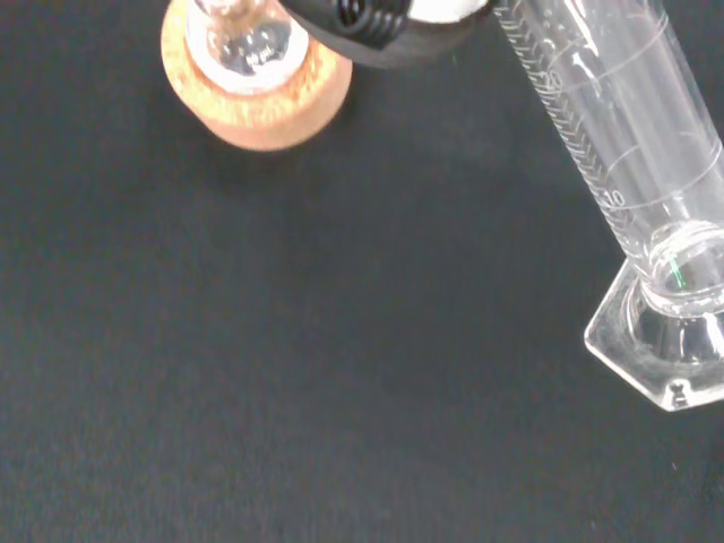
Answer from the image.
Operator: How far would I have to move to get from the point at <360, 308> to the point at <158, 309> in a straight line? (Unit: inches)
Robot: approx 3.6 in
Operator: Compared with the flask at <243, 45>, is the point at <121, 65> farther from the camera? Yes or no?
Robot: Yes.
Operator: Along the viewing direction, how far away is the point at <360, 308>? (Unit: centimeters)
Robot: Depth: 30.2 cm.
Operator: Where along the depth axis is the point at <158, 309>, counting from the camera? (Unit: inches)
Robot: 12.3 in from the camera.
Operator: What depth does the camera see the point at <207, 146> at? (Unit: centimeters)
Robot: The camera is 32.2 cm from the point at <207, 146>.
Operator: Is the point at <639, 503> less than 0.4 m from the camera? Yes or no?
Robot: Yes.
